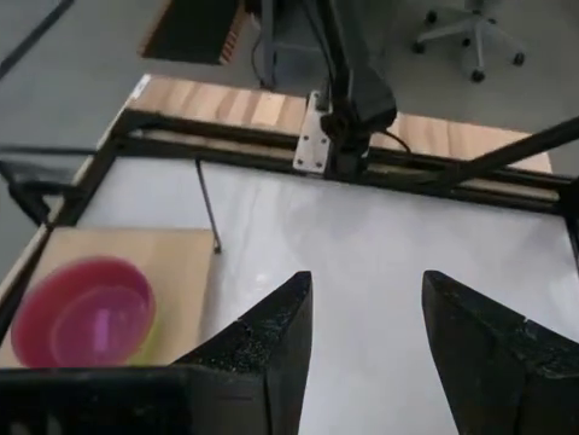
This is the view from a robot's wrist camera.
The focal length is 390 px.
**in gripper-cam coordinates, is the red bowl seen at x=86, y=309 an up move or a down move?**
down

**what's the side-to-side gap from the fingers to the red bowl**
271 mm left

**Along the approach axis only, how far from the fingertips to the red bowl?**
254 mm

